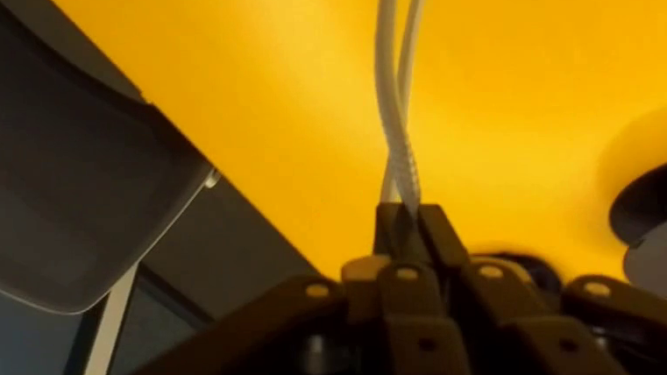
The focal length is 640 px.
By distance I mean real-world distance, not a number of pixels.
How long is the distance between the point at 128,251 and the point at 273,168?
0.180 m

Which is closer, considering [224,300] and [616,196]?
[616,196]

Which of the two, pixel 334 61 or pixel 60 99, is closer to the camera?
pixel 334 61

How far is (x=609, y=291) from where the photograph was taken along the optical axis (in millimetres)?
123

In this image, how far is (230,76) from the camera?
624 mm

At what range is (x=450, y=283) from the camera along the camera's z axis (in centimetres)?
13.4

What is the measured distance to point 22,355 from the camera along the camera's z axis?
7.948 ft

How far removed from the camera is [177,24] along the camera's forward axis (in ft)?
1.910

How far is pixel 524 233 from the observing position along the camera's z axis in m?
0.740

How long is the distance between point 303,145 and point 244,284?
215.0 centimetres

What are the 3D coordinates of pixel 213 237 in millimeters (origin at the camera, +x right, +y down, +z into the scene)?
(-470, 196, 2496)

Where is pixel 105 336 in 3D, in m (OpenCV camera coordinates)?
(-0.803, 0.525, 2.244)

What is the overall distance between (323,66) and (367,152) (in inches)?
4.77

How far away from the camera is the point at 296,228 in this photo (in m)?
0.807

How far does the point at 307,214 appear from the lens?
0.781 metres

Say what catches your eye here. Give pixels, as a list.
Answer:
- rope (386, 41)

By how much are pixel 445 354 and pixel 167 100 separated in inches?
23.68

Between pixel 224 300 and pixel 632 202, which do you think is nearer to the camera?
pixel 632 202
